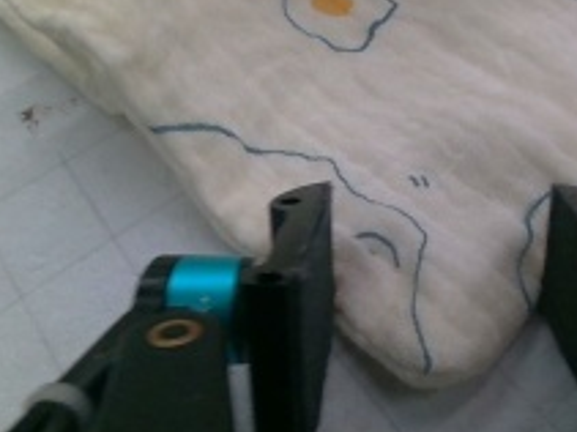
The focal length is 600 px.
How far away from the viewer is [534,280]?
0.10m

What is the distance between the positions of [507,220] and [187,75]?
0.07 meters

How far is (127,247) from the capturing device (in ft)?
0.41

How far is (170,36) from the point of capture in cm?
13.3

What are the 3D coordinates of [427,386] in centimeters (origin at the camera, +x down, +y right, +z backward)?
(3.0, 2.4, -10.1)

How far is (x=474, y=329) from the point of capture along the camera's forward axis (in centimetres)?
10.3

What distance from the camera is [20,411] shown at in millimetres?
112

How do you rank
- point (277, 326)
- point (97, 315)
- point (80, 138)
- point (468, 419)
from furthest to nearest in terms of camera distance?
point (80, 138) → point (97, 315) → point (468, 419) → point (277, 326)

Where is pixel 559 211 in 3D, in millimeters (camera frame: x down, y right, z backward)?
(-1, 42, -87)

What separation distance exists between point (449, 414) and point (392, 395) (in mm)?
10

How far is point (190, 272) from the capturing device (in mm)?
82

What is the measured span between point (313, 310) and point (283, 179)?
0.116ft

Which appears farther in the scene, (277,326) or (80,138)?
(80,138)

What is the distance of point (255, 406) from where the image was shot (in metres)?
0.08

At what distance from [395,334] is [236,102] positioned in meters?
0.06

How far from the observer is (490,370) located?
10.1 centimetres

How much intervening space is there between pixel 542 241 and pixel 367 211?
3.2cm

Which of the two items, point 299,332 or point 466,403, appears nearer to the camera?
point 299,332

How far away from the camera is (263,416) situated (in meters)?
0.08

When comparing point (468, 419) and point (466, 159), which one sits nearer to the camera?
point (468, 419)

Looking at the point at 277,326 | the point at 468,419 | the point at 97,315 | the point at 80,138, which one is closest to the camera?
the point at 277,326

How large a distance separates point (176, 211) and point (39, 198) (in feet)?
0.10

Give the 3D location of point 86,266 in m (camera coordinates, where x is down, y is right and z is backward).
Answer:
(0.010, -0.039, -0.125)
